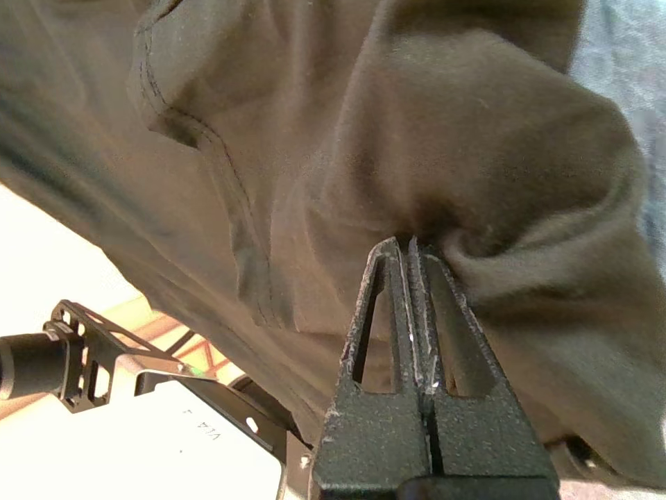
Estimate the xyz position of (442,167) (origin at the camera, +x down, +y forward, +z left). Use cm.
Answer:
(-2.0, 10.8, -2.7)

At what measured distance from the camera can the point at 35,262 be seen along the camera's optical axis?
1195 mm

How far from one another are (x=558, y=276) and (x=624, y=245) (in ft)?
0.050

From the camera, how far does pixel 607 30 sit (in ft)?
0.345

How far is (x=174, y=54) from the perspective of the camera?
16.4 centimetres

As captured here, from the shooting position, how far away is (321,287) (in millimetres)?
163

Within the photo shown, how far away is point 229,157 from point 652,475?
6.80 inches

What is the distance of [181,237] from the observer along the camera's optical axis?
0.785 ft

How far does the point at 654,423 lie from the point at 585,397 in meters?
0.018

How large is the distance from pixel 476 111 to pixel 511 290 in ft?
0.142

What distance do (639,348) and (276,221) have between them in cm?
12.8

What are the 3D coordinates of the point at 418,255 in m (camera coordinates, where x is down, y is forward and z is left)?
(0.001, 0.115, -0.022)

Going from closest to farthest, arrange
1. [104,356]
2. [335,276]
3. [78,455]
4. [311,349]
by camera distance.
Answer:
1. [335,276]
2. [311,349]
3. [78,455]
4. [104,356]

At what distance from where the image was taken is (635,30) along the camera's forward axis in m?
0.101

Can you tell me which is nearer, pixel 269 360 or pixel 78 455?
pixel 269 360

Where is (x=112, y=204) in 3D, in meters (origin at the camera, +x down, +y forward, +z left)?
(-0.026, 0.262, 0.124)

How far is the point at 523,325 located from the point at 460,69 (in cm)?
6.3

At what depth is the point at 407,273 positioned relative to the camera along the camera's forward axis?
109mm

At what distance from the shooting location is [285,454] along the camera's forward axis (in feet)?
1.415

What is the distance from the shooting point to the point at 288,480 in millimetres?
403

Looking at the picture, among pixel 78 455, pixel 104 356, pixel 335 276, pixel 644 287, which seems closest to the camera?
pixel 644 287

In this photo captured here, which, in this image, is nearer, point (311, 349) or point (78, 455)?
point (311, 349)

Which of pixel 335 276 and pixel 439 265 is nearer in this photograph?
pixel 439 265
